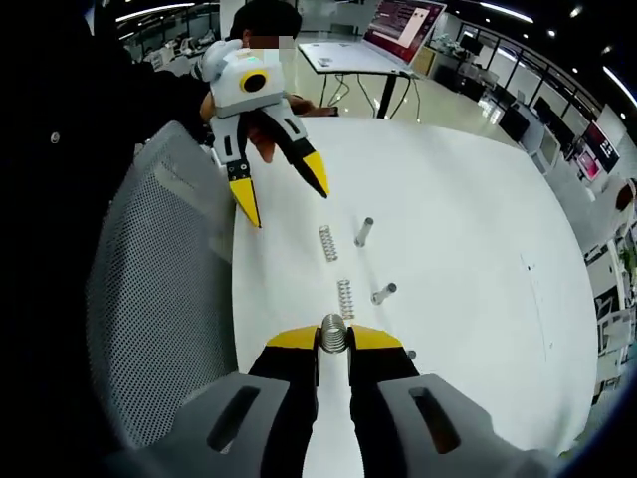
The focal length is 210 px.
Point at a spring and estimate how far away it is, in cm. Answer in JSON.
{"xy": [323, 231], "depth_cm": 31.2}
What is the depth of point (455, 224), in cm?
34.5
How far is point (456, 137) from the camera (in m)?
0.522
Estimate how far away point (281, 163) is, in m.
0.384
